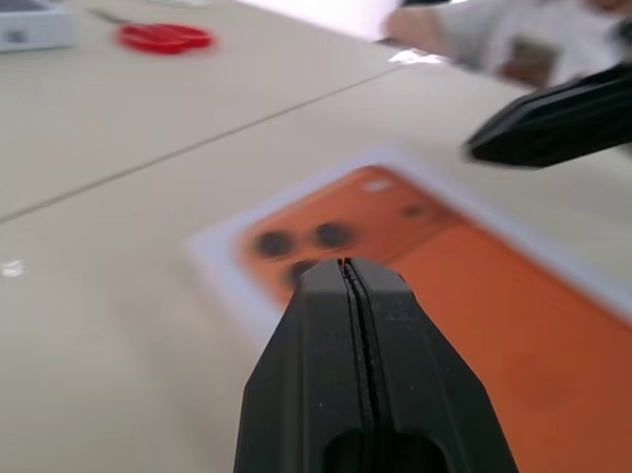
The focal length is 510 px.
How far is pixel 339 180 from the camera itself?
23.1cm

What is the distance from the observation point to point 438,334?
0.236 ft

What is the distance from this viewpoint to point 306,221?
0.655ft

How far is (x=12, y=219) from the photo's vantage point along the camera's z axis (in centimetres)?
20.7

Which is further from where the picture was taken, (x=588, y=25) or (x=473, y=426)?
(x=588, y=25)

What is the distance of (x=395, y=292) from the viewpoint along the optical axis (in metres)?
0.079

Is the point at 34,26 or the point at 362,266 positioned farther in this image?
the point at 34,26

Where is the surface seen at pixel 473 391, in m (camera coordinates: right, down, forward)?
(0.020, 0.020, 0.065)

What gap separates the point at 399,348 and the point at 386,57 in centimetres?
54.9

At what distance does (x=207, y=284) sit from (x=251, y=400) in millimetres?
126

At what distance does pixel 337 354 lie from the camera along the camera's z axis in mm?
66

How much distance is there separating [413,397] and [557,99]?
180 mm

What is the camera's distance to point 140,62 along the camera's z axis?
1.328 ft

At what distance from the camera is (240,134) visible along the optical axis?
317 millimetres

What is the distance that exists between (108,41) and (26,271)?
327mm

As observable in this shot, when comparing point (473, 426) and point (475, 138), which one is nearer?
point (473, 426)

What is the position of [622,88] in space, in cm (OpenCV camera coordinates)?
(11.8, -5.8, 19.7)

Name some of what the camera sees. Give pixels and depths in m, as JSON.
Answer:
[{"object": "scissors", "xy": [164, 39], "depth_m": 0.452}]
